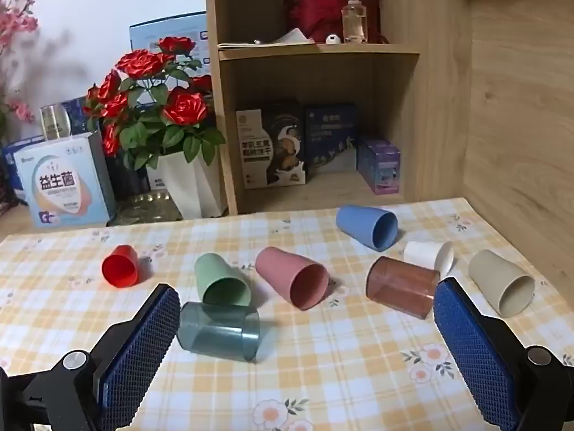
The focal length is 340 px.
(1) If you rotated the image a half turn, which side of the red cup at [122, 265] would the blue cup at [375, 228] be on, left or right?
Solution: left
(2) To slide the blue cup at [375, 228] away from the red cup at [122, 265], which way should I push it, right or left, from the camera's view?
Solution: right
